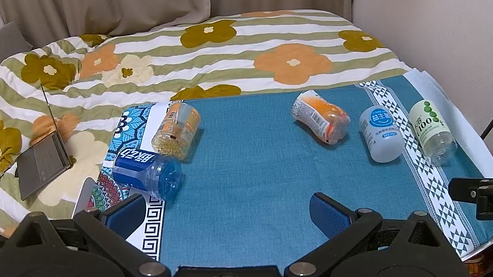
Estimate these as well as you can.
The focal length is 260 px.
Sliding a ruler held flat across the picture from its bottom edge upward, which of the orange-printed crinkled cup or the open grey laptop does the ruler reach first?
The open grey laptop

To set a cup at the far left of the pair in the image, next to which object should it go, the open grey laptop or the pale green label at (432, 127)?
The open grey laptop

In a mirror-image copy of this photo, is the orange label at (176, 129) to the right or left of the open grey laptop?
Left

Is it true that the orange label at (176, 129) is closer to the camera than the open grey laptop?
Yes

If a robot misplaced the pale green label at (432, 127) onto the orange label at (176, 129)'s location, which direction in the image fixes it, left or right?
Right

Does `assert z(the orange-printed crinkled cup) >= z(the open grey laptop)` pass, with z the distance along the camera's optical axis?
No

